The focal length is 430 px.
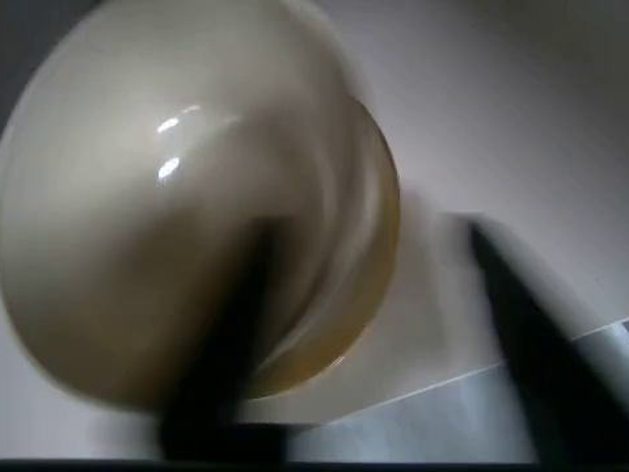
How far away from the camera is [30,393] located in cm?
26.9

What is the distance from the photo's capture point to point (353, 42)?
0.675 feet

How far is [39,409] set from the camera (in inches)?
10.35

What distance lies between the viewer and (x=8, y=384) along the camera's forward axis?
0.28m

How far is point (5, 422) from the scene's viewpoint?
27.0 cm

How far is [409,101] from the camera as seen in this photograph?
0.637 feet

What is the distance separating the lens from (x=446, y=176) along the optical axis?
0.18 meters

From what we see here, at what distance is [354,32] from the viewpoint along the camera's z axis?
20.7 cm
